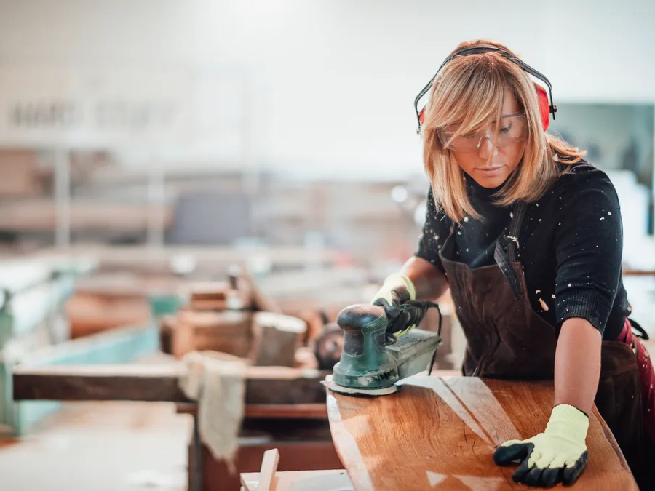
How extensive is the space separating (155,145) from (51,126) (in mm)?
1128

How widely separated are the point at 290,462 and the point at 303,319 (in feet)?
5.22

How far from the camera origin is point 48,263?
5.20 meters

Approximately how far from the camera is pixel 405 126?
768 centimetres

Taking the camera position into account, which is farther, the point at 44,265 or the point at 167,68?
the point at 167,68

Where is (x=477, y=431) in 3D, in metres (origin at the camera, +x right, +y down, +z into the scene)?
(0.30, 0.37, 1.41)

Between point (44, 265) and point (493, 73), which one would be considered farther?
point (44, 265)

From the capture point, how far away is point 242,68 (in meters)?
7.61

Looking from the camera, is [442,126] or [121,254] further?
[121,254]

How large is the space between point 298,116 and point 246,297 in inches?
170

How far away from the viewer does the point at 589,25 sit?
313 inches

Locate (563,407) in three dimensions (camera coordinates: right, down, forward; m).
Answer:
(0.44, 0.30, 1.32)

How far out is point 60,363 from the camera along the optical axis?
4.29 meters

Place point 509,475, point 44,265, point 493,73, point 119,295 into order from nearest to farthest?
point 509,475, point 493,73, point 44,265, point 119,295

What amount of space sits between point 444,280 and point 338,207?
584 centimetres

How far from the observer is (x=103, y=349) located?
490 cm

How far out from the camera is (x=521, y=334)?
1.70 metres

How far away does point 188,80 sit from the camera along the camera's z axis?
24.7 ft

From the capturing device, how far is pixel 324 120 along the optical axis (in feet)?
25.1

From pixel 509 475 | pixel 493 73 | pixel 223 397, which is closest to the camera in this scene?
pixel 509 475

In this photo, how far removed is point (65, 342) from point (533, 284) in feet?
15.7

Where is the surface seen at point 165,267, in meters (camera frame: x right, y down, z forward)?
(-1.75, 0.24, 7.56)

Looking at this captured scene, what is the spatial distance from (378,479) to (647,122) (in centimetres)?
786
